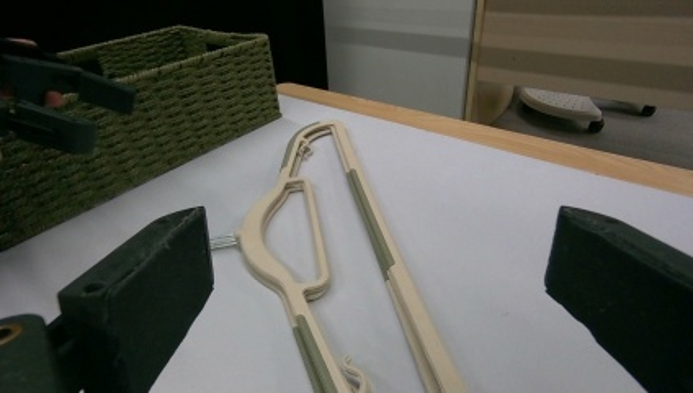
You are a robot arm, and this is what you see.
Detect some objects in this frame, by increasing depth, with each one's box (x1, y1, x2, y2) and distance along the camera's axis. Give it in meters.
beige plastic clothes hanger: [211, 121, 466, 393]; 0.214 m
green woven basket: [0, 26, 281, 251]; 0.446 m
office chair: [520, 87, 655, 133]; 1.621 m

